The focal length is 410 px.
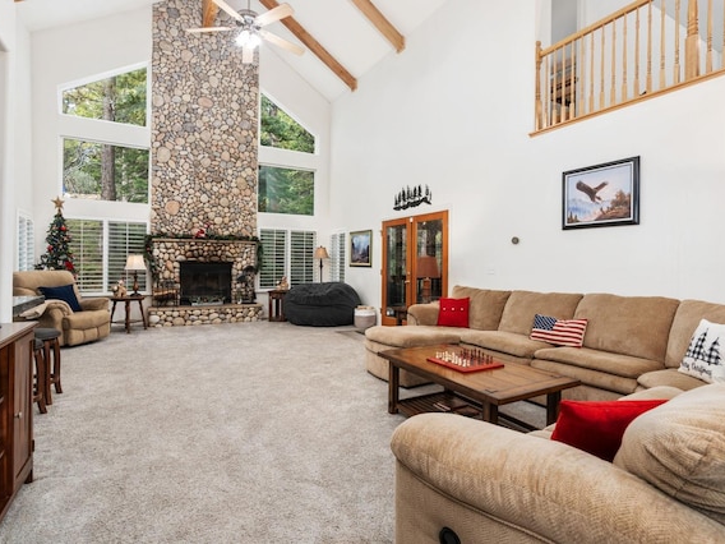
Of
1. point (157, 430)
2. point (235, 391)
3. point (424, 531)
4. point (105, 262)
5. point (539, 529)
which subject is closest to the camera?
point (539, 529)

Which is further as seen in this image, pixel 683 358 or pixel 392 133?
pixel 392 133

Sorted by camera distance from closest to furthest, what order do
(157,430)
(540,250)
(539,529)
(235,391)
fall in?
(539,529) < (157,430) < (235,391) < (540,250)

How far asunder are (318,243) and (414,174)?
131 inches

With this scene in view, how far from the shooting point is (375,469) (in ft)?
7.71

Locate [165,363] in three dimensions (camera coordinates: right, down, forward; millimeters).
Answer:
(-2278, 1053, 4686)

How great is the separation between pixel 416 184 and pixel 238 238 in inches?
149

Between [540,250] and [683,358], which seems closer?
[683,358]

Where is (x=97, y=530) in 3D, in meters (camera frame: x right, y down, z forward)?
(-1.16, 1.13, 1.76)

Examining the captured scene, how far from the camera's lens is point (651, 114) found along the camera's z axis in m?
3.78

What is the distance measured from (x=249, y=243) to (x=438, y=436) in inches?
303

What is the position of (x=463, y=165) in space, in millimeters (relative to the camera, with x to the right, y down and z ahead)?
(1414, -1492, 5813)

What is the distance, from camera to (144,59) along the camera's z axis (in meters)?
7.57

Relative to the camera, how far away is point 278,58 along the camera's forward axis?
8.88 metres

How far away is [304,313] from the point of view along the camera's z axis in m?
7.57

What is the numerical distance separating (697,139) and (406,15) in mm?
4821

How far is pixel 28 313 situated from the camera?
4545 mm

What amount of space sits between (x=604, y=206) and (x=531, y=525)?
396 cm

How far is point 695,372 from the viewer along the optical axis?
110 inches

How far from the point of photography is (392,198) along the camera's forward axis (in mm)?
7292

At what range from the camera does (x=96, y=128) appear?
715 cm

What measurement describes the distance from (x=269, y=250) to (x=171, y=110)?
129 inches

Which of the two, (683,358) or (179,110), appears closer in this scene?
(683,358)
